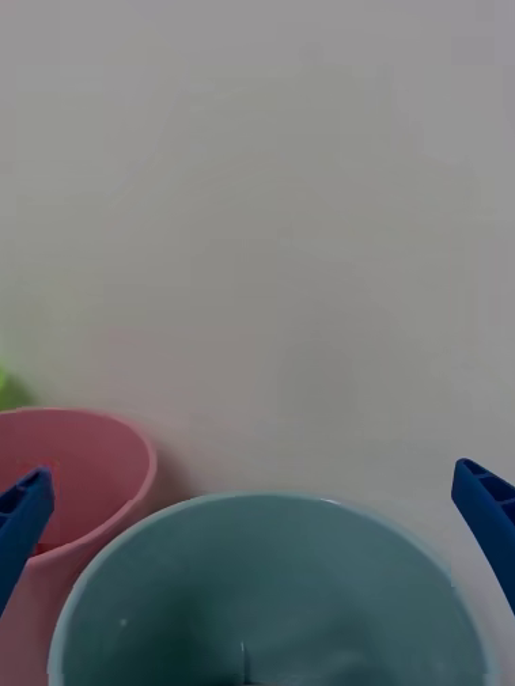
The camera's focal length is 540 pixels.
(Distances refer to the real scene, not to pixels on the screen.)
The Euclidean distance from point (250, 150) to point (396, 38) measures 0.086 meters.
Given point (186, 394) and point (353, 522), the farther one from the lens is point (186, 394).
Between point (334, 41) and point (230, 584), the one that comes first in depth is point (334, 41).
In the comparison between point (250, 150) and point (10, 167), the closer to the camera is point (250, 150).
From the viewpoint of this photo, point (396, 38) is 0.224 meters away.
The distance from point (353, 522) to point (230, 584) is 0.077 meters.
